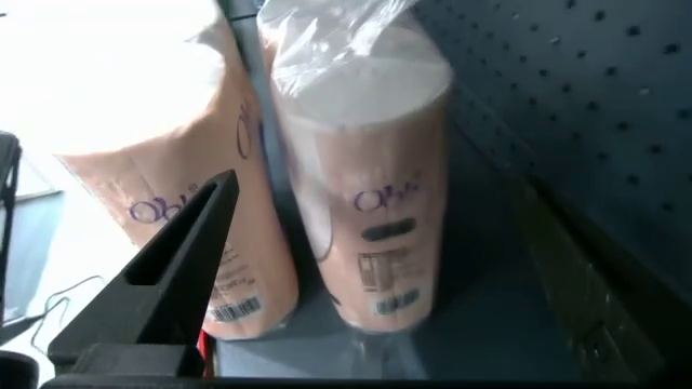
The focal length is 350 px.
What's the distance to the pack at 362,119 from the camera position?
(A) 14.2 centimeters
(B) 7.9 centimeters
(A) 14.2 centimeters
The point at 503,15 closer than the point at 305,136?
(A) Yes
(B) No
(B) No
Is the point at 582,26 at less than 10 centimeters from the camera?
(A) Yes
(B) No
(B) No
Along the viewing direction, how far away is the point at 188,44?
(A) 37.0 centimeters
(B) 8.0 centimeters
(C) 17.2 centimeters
(C) 17.2 centimeters
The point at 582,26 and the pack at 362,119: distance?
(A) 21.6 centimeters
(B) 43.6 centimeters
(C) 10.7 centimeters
(A) 21.6 centimeters
